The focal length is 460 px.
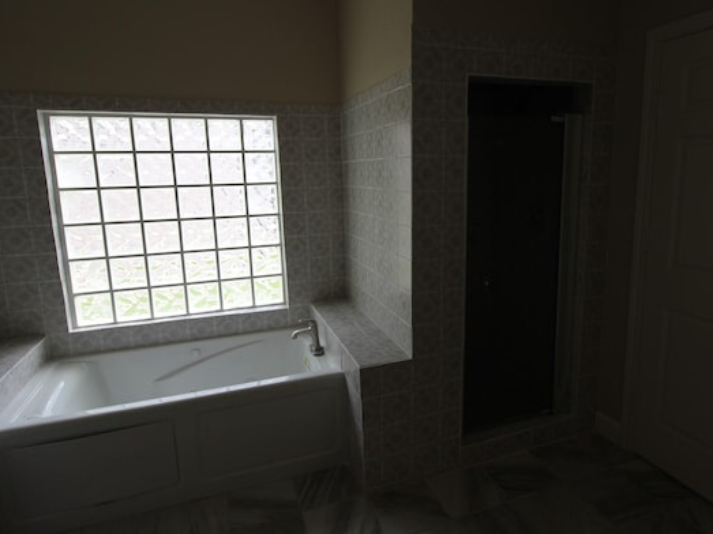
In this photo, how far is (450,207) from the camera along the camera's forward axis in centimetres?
206

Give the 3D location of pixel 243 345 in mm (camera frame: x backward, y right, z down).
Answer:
(-3011, -720, 501)

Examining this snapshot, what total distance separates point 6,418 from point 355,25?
2.58 m

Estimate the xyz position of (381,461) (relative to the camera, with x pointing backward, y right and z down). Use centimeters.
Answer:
(-220, 12, 92)

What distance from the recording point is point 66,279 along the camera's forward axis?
110 inches

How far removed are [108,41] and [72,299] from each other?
1.48 metres

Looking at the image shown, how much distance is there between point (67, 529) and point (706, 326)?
2.93 metres

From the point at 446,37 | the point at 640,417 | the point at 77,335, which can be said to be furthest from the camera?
the point at 77,335

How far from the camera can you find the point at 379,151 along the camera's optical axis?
236 centimetres

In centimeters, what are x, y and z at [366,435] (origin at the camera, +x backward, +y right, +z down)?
(-216, 5, 79)

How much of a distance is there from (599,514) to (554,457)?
421 mm

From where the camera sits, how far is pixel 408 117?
6.47ft

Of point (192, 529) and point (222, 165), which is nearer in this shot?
point (192, 529)

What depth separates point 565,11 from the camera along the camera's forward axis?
2.10m

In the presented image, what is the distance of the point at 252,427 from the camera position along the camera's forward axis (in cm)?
229

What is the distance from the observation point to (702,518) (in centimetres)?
190

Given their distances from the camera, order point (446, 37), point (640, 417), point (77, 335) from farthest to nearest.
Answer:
1. point (77, 335)
2. point (640, 417)
3. point (446, 37)

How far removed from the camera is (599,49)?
2.18 metres

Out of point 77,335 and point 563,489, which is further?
point 77,335

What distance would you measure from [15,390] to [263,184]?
1703 millimetres

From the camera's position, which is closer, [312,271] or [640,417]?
[640,417]

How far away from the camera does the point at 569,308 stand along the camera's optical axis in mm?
2473

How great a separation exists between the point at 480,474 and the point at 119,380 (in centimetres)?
213
